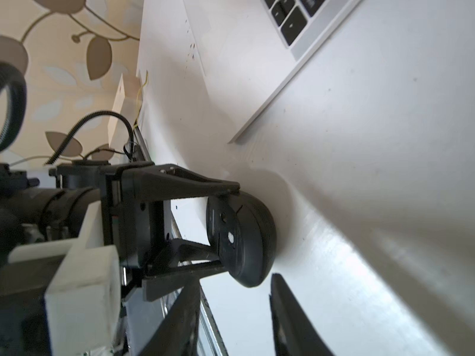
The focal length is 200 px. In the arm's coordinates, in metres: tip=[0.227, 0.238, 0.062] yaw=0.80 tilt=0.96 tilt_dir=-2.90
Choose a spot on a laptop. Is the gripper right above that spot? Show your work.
Laptop: at (258, 39)
Where the gripper would land: (300, 257)
Error right in the picture ≈ -0.035 m
Error up in the picture ≈ 0.150 m
Picture right, in the arm's axes = (cos(yaw), sin(yaw)) = (cos(0.80), sin(0.80)) = (0.697, 0.717)
Picture up, in the arm's axes = (-sin(yaw), cos(yaw)) = (-0.717, 0.697)
Move = error right × picture right + error up × picture up = -0.035 × (0.697, 0.717) + 0.150 × (-0.717, 0.697) = (-0.132, 0.079) m
Goal = tip + move = (0.227, 0.238) + (-0.132, 0.079) = (0.095, 0.317) m
Distance to move = √((-0.132)² + 0.079²) = 0.154 m
Lined up (within 0.02 m)? 0.154 ≥ 0.02, so no
